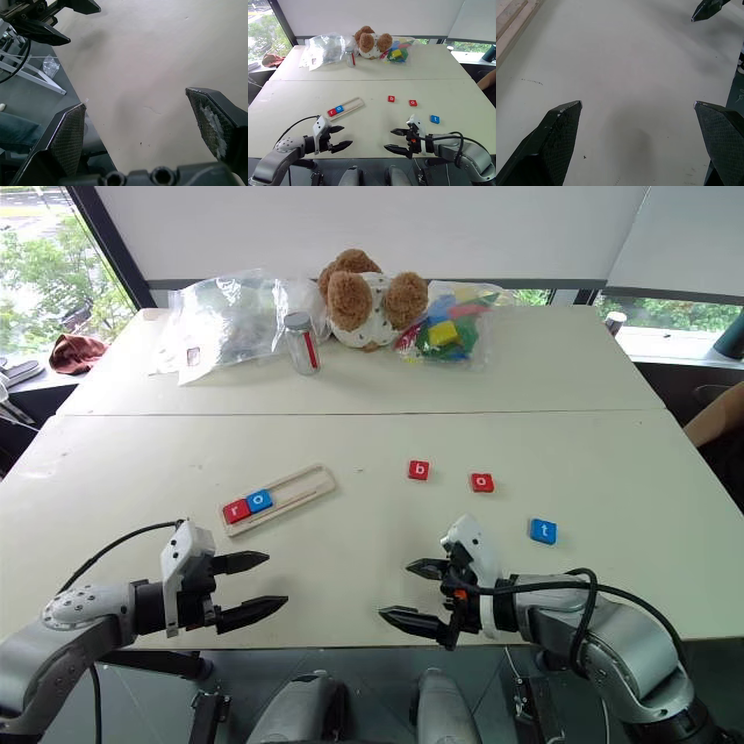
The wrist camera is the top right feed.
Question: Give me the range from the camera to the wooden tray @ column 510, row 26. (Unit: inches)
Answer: 5.3 inches

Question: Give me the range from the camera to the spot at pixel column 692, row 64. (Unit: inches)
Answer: 7.3 inches

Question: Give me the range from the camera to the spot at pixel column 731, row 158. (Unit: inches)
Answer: 2.6 inches

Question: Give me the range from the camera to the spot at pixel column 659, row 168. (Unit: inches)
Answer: 4.5 inches

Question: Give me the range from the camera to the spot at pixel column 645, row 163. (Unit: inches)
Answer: 4.5 inches

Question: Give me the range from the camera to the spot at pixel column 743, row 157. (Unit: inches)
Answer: 2.3 inches

